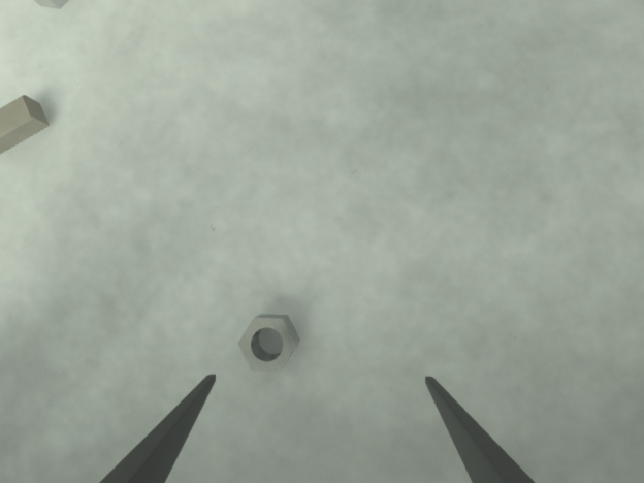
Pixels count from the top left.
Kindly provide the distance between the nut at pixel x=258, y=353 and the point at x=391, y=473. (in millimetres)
about 134 millimeters
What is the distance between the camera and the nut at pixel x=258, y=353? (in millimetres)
about 219 millimeters
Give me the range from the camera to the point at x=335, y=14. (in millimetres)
about 262 millimeters
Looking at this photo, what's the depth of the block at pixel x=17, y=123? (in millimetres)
about 257 millimeters
